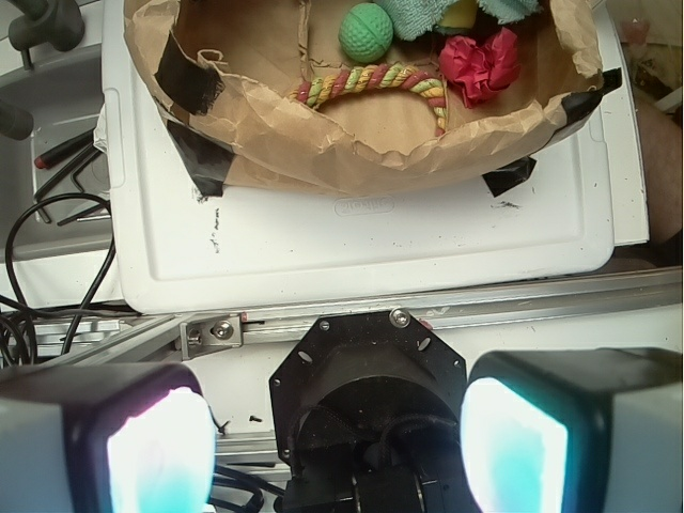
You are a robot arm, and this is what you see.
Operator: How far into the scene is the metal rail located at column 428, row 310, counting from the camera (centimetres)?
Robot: It's 29.5 cm away.
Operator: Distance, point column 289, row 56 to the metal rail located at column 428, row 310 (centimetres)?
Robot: Best guess: 23.9 cm.
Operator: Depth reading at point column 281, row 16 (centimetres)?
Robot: 27.6 cm, roughly.
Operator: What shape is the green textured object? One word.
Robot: Sphere
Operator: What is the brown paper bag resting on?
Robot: A white plastic lid
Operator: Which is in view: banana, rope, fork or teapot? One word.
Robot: Rope
